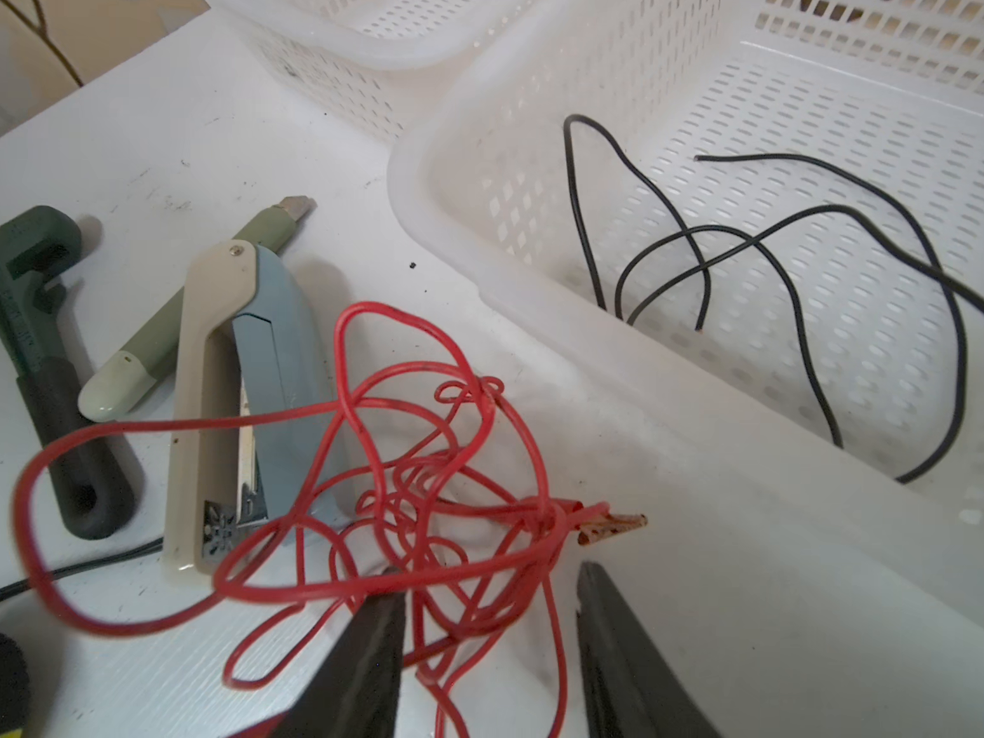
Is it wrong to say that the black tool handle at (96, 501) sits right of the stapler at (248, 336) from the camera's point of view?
yes
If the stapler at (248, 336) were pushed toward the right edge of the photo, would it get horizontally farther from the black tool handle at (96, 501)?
yes
